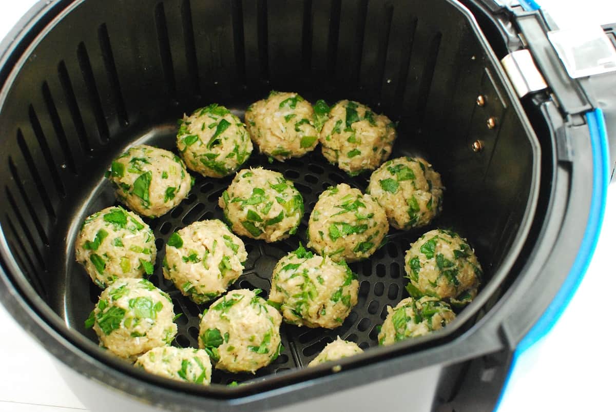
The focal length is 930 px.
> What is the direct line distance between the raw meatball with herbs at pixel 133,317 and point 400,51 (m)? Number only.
0.197
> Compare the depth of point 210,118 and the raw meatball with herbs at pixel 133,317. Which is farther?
point 210,118
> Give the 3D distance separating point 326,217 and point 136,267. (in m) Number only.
0.100
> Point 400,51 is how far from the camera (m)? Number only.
0.492
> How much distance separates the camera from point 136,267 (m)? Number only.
0.471
